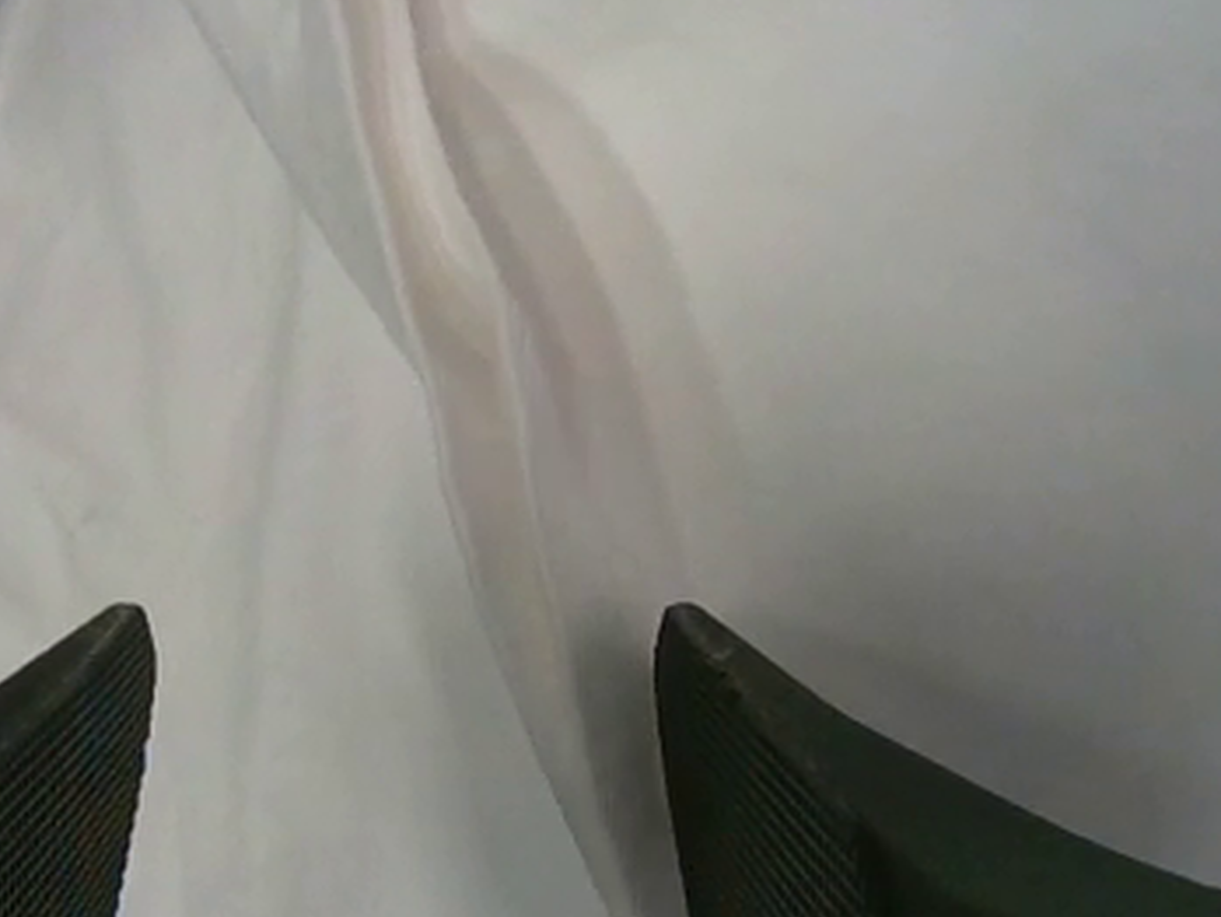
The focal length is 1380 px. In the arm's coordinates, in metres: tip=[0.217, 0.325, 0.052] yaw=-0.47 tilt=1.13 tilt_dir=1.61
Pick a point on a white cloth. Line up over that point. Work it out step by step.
White cloth: pixel (837, 124)
Going straight down, the gripper lands at: (572, 619)
Offset right in the image: about 0.033 m
Offset up in the image: about 0.057 m
Image right, in the arm's axes = (cos(yaw), sin(yaw)) = (cos(-0.47), sin(-0.47)) = (0.892, -0.453)
Image up, in the arm's axes = (-sin(yaw), cos(yaw)) = (0.453, 0.892)
Move = offset right * image right + offset up * image up = 0.033 * (0.892, -0.453) + 0.057 * (0.453, 0.892) = (0.055, 0.036) m
Goal = tip + move = (0.217, 0.325) + (0.055, 0.036) = (0.272, 0.361) m
Distance to move = sqrt(0.055^2 + 0.036^2) = 0.066 m
Lined up before the move (within 0.02 m)? 0.066 >= 0.02, so no
